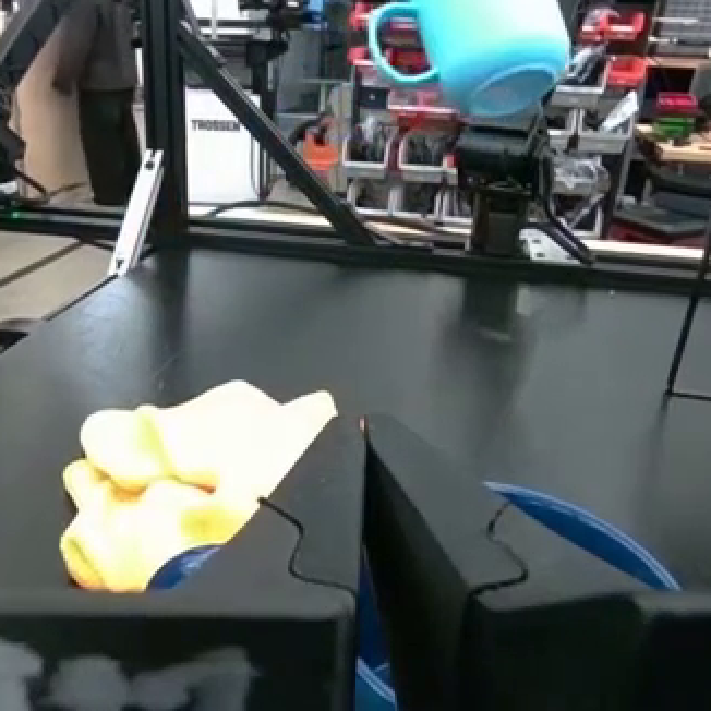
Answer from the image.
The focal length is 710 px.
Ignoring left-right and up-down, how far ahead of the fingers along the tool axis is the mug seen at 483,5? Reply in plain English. About 36.6 cm along the axis.
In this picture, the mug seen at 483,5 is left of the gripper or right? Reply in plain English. From what I can see, right.
